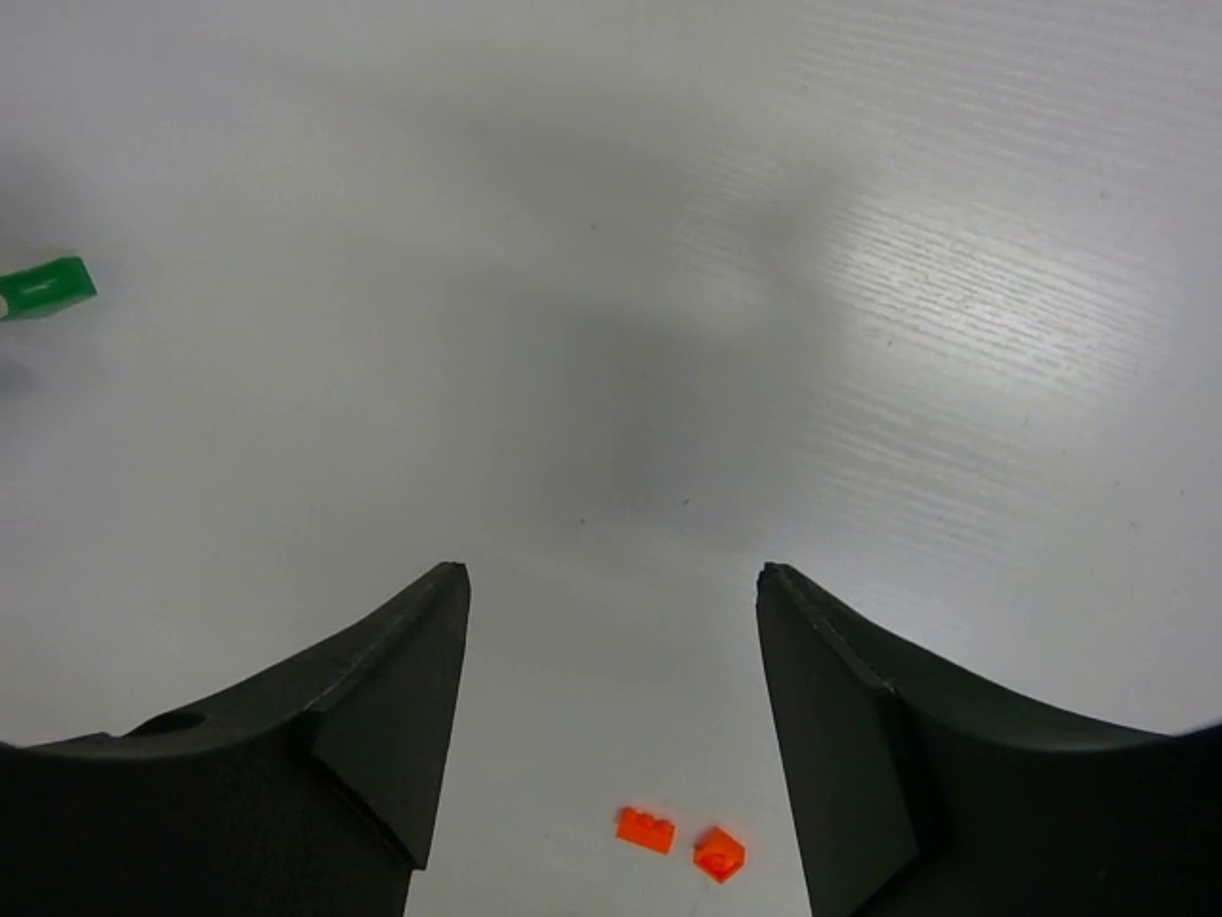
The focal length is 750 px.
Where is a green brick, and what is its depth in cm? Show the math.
Pixel: (42, 287)
Edges: (36, 266), (51, 312)
Size in the image = sqrt((51 - 36)^2 + (312 - 266)^2) = 48 px
True size: about 1.8 cm
Distance = focal length * true size / size in the image = 750 * 1.8 / 48 = 28.1 cm
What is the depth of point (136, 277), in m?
0.300
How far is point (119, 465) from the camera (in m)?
0.328
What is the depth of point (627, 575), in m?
0.293
